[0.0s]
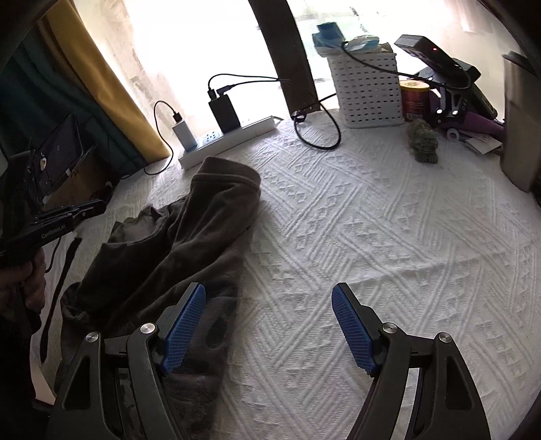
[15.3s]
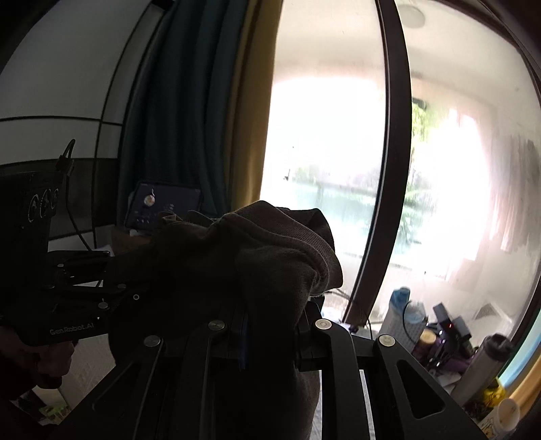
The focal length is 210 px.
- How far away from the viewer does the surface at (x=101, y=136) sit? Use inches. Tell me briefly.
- Somewhere near 17.9 in.
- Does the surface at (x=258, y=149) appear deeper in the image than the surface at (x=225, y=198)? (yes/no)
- no
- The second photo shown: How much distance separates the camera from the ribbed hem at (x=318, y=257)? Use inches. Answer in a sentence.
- It's about 3.9 in away.
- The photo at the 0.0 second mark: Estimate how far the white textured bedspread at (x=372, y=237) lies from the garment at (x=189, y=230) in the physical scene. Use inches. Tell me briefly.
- Approximately 6.0 in.
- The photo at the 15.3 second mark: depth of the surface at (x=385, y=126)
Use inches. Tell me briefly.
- Approximately 17.2 in.
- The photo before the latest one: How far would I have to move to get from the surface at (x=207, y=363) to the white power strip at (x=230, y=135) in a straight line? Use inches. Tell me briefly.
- Somewhere around 12.9 in.
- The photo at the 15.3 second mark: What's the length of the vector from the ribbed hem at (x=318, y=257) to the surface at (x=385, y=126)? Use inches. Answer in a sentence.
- I'd say 20.8 in.
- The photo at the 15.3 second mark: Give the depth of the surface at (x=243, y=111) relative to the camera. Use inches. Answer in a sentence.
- The surface at (x=243, y=111) sits about 17.8 in away.
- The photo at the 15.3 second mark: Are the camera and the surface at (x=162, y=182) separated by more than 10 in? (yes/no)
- yes
